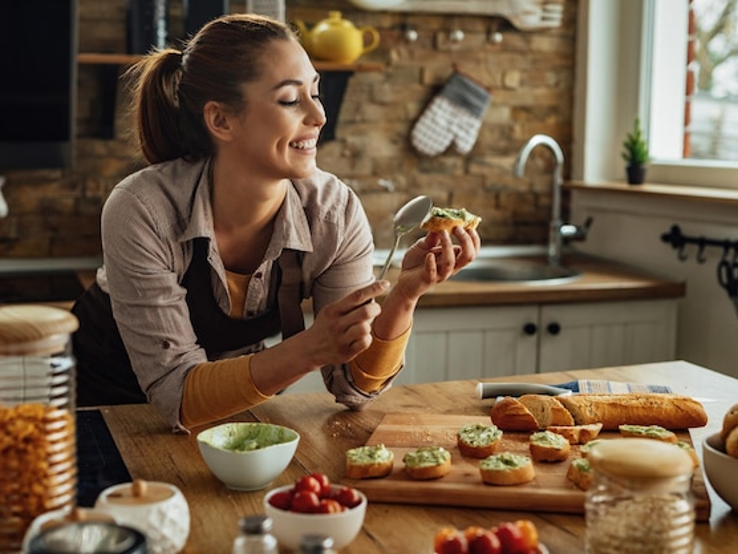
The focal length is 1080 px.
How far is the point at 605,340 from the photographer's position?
346cm

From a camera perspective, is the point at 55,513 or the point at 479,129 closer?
the point at 55,513

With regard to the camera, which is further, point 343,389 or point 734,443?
point 343,389

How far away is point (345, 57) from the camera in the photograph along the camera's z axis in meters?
3.50

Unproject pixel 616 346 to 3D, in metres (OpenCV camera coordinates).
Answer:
(0.80, 0.22, 3.48)

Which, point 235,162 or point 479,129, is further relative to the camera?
point 479,129

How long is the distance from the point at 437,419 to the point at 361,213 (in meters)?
0.53

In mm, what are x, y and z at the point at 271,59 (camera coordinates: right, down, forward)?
(-185, -413, 2041)

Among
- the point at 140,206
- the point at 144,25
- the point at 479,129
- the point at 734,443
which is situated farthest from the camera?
the point at 479,129

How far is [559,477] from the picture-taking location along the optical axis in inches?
60.5

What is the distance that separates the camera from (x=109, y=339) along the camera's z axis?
7.55ft

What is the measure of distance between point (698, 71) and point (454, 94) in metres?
0.85

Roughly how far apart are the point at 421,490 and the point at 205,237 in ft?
2.46

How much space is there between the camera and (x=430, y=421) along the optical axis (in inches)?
72.1

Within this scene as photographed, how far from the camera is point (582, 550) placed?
4.41 ft

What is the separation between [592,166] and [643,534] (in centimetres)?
293

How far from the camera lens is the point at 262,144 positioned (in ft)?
6.64

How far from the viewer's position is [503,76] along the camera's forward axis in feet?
12.9

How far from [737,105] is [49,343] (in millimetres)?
2884

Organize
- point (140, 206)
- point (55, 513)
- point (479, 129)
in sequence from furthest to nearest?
point (479, 129) → point (140, 206) → point (55, 513)

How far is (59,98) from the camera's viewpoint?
3.24 metres

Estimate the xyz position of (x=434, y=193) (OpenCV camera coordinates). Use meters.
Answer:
(0.24, -0.30, 3.90)

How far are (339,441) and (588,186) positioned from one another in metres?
2.37
